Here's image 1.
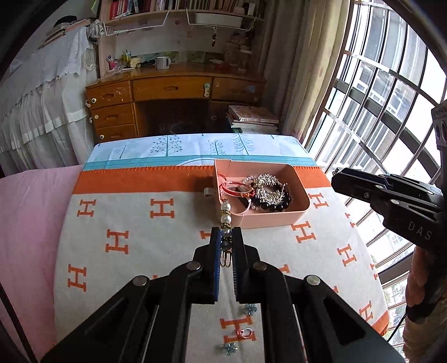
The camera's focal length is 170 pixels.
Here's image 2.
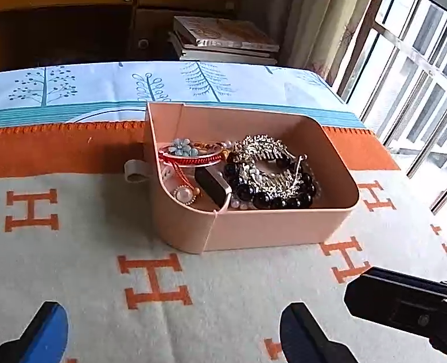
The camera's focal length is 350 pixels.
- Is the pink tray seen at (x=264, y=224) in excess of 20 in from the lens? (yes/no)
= no
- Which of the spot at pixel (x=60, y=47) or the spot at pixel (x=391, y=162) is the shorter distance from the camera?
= spot at pixel (x=391, y=162)
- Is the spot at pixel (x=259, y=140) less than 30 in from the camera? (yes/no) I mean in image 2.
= yes
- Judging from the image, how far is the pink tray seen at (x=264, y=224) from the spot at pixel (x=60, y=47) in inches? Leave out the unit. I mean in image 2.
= 50.3
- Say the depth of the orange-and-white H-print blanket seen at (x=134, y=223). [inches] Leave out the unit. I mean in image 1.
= 11.0
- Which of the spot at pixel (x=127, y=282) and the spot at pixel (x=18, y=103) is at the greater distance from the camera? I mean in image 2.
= spot at pixel (x=18, y=103)
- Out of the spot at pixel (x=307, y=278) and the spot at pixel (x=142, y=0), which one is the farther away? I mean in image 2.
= spot at pixel (x=142, y=0)
